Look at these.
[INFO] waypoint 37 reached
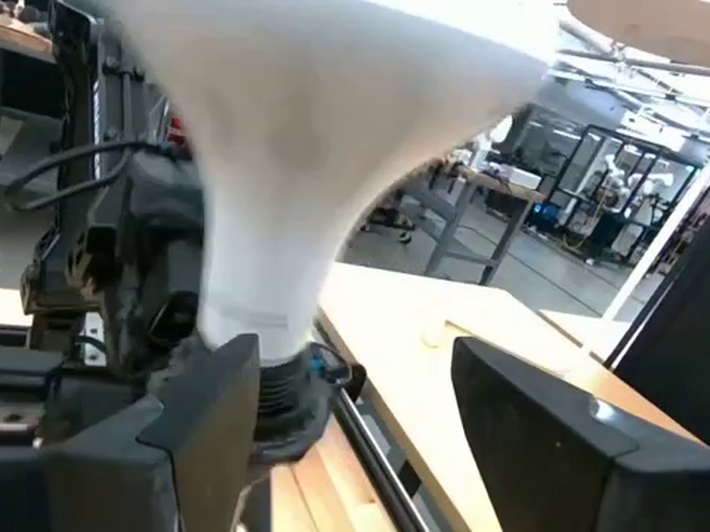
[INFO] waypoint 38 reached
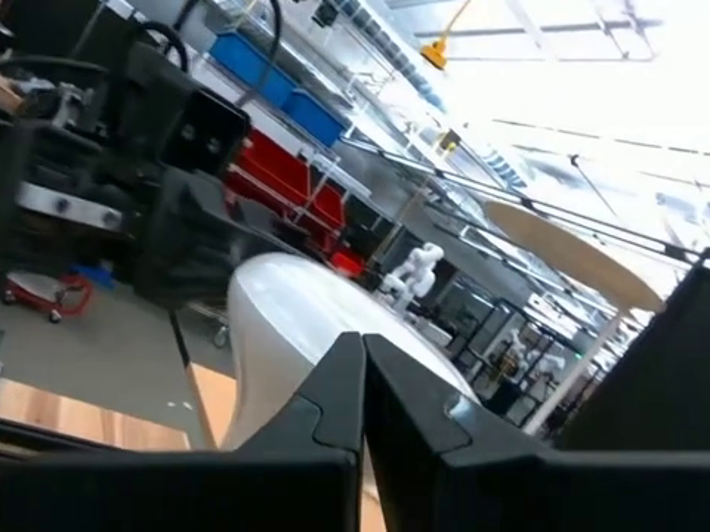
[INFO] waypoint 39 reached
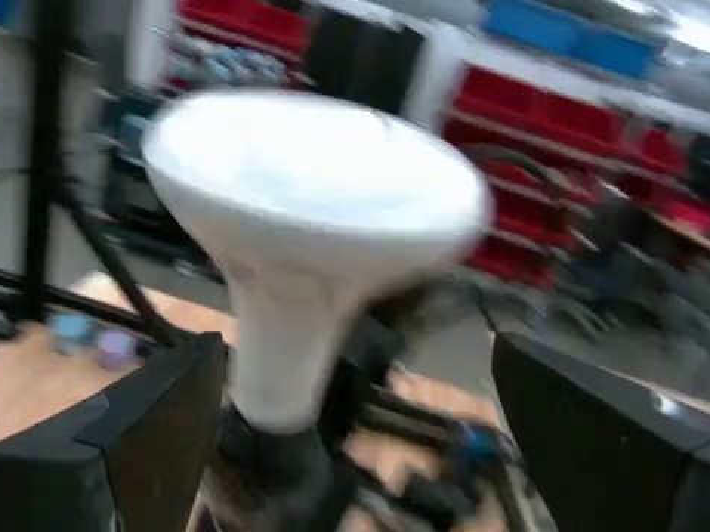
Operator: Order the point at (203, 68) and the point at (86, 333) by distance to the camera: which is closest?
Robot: the point at (86, 333)
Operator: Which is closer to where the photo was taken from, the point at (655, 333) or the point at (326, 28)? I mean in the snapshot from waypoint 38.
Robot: the point at (655, 333)
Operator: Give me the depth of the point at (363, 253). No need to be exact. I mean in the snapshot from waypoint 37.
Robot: 3.4 metres
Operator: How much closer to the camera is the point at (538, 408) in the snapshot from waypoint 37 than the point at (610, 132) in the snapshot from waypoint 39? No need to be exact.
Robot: 3.1 metres
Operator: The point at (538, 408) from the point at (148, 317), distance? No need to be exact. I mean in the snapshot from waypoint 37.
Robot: 0.2 metres
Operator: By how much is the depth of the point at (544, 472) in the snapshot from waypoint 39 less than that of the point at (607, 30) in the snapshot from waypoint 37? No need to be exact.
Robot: 0.8 metres
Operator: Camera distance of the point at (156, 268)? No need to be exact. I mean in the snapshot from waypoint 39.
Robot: 2.4 metres
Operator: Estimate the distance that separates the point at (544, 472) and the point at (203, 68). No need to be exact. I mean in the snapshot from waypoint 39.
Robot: 2.6 metres
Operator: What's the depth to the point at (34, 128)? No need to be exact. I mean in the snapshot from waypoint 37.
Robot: 2.7 metres
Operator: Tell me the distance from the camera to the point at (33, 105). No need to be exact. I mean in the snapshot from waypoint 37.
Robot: 2.4 metres
